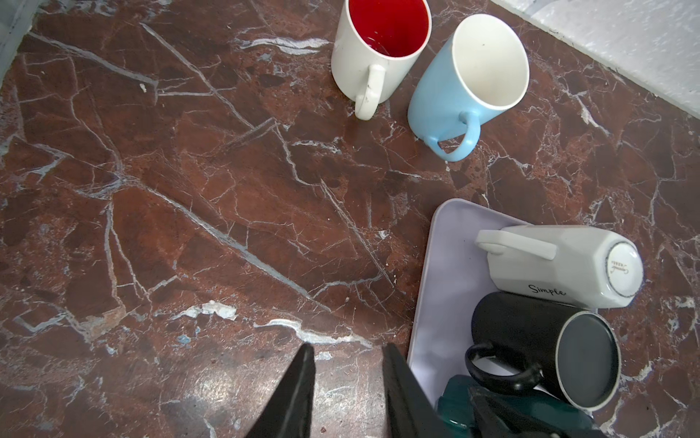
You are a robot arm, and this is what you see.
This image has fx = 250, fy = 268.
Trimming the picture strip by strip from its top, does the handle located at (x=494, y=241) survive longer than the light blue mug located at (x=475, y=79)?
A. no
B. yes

B. yes

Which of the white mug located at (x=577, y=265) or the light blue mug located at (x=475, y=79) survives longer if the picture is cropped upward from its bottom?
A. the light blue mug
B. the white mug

A. the light blue mug

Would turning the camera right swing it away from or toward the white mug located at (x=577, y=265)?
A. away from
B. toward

B. toward

